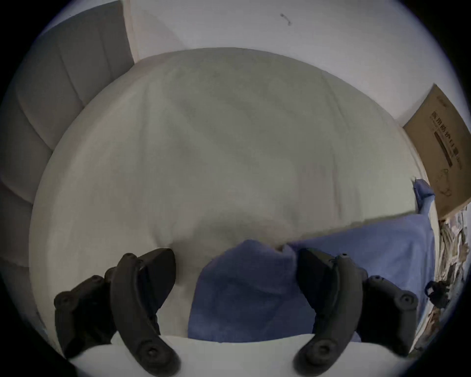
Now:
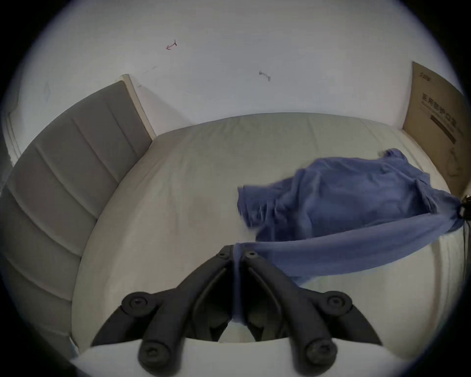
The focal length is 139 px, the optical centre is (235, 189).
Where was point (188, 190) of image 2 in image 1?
[168, 94]
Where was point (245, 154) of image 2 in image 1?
[251, 72]
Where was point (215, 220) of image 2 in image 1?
[202, 124]
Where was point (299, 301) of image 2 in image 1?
on the gripper
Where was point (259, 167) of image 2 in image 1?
[269, 85]
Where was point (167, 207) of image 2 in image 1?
[134, 113]
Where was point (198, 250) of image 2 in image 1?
[169, 164]
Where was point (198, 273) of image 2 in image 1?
on the gripper
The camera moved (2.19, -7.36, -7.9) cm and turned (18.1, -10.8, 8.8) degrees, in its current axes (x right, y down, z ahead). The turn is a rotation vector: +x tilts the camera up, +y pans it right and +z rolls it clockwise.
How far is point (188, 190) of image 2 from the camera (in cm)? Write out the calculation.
Same point in image 1: (168, 94)
Lens distortion: too large to triangulate
Estimated depth ~ 30.1 cm
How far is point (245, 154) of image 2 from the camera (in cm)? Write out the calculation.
Same point in image 1: (251, 72)
Lens distortion: too large to triangulate
Estimated depth ~ 34.7 cm
